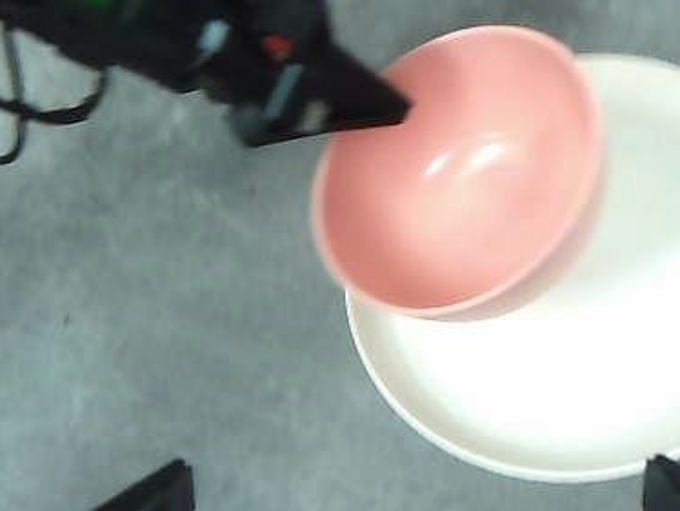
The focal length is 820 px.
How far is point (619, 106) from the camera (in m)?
0.394
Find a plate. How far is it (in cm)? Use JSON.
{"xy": [677, 322], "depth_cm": 35.1}
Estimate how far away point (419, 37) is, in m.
0.462
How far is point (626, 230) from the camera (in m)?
0.376
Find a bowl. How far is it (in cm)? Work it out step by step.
Pixel: (450, 213)
Endpoints: (317, 172), (599, 172)
Size in the image = 599 - 317 = 282 px
Actual size: about 11.9 cm
Distance = focal length * actual size / size in the image = 820 * 11.9 / 282 = 34.6 cm
